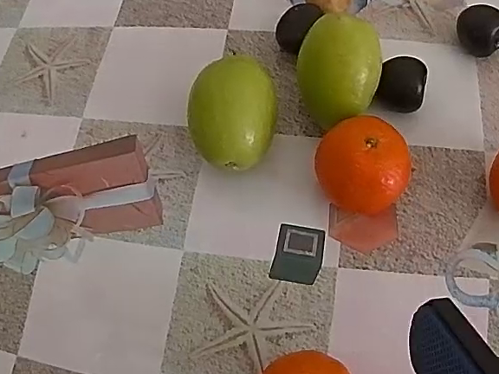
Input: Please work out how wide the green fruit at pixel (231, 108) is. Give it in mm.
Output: 37 mm
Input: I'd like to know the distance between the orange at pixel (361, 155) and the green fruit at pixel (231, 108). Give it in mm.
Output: 56 mm
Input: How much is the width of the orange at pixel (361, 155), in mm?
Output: 38 mm
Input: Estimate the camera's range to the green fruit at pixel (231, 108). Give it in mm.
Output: 217 mm
